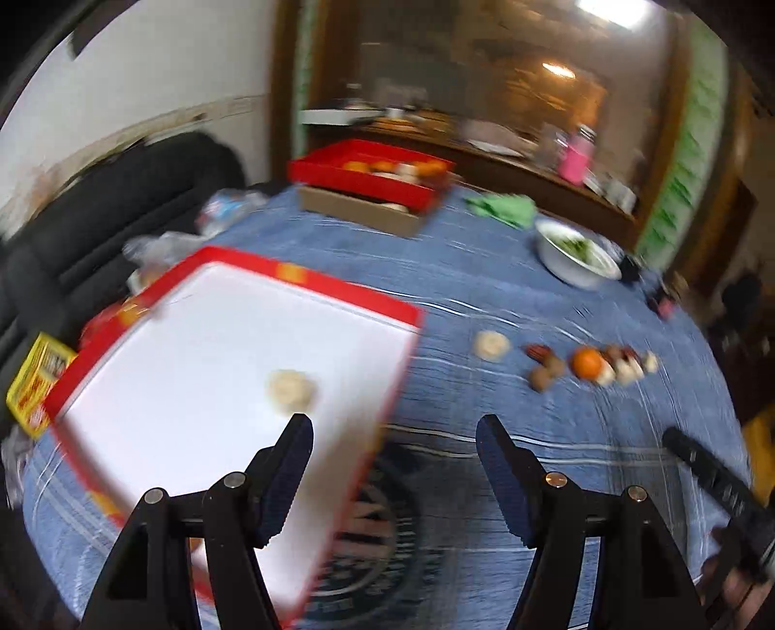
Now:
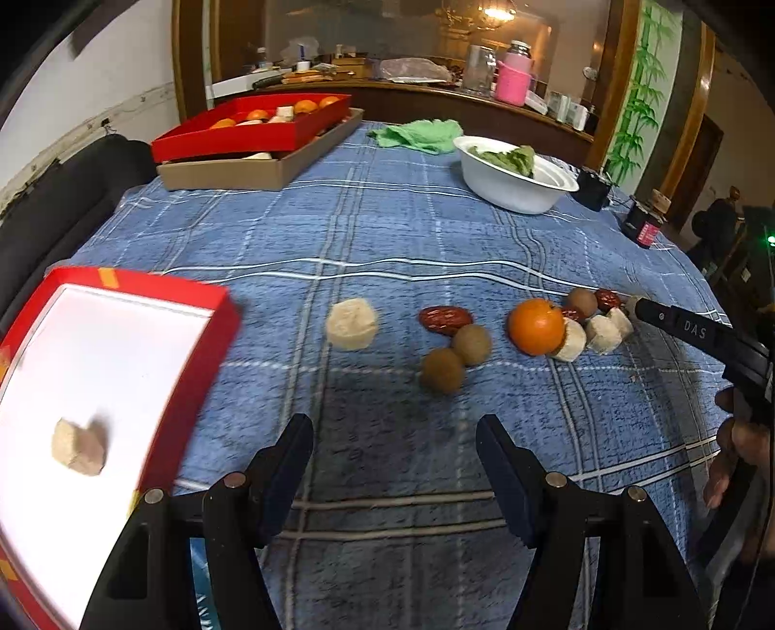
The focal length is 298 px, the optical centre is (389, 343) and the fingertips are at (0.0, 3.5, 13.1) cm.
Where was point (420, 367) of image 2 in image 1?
[526, 376]
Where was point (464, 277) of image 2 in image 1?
[546, 328]
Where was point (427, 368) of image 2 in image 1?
[534, 375]
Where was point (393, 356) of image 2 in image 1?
[511, 368]
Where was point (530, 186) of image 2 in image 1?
[587, 271]
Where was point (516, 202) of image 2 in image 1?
[575, 280]
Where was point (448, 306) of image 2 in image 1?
[541, 344]
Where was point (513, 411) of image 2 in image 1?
[573, 406]
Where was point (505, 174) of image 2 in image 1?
[571, 260]
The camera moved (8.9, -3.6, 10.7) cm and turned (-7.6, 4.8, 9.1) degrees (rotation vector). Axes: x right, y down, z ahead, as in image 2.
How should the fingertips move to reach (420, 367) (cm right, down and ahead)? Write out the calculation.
In image 1: (526, 376)
Lens distortion: too large to triangulate
Depth ≈ 15.7 cm
Right of the camera = (x − centre x) × depth / focal length = (420 − 389) × 15.7 / 298 = 1.6 cm
Down from the camera = (y − centre y) × depth / focal length = (367 − 343) × 15.7 / 298 = 1.3 cm
From the fingertips = (right, down, depth) − fingertips = (1.6, 1.3, 15.7) − (0.0, 3.5, 13.1) = (1.6, -2.2, 2.6) cm
Would the fingertips close on that exact spot? no
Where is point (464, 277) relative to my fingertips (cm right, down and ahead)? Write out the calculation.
In image 1: (546, 328)
Lens distortion: too large to triangulate
Depth ≈ 20.1 cm
Right of the camera ≈ 5.3 cm
Down from the camera ≈ -4.6 cm
From the fingertips = (right, down, depth) − fingertips = (5.3, -4.6, 20.1) − (0.0, 3.5, 13.1) = (5.3, -8.1, 7.0) cm
Would the fingertips close on that exact spot? no
